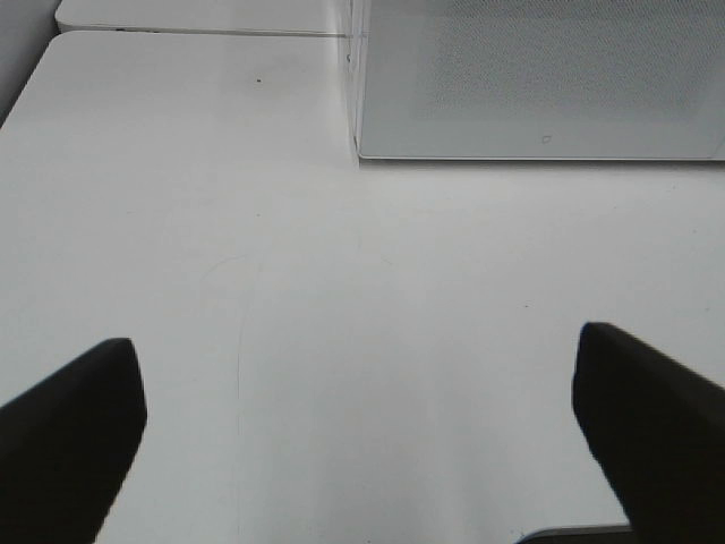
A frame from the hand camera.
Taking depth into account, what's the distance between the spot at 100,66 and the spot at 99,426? 24.6 inches.
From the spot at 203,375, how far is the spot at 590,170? 16.0 inches.
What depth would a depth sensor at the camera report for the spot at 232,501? 13.2 inches.
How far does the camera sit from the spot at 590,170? 21.8 inches.
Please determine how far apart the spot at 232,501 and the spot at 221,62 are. 19.1 inches.
